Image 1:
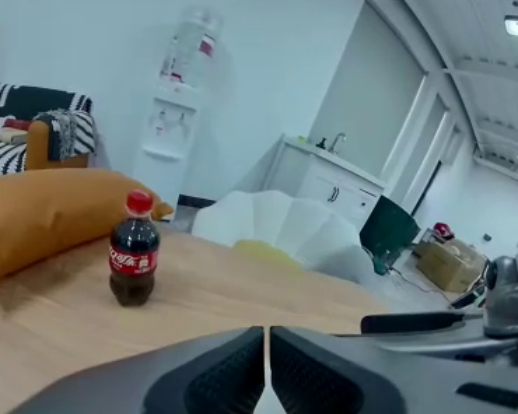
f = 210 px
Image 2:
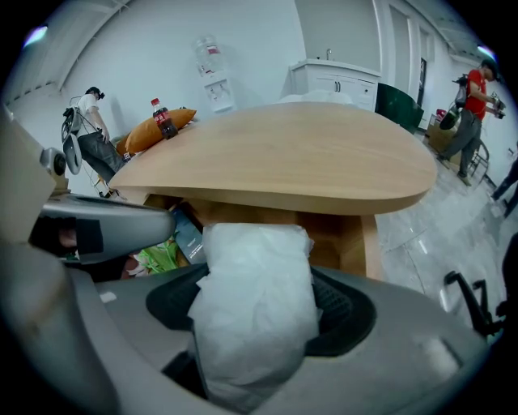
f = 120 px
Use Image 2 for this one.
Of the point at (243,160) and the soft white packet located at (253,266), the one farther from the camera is the point at (243,160).
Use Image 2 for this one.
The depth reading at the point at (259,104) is 1.31 m.
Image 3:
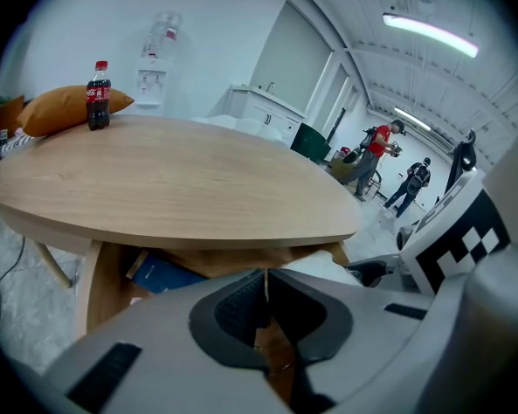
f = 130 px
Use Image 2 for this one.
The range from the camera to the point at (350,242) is 0.10 m.
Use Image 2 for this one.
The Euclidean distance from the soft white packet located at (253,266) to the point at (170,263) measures 0.14 m.
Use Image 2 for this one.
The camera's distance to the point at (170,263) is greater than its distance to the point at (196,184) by 0.04 m.
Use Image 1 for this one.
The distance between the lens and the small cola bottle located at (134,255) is 0.21 m.
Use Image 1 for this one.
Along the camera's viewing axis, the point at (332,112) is 1.88 m out.
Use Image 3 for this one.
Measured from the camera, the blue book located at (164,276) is 0.12 m away.
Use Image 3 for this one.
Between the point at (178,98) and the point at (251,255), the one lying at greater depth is the point at (178,98).
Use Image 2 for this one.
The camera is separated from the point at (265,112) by 0.27 m.
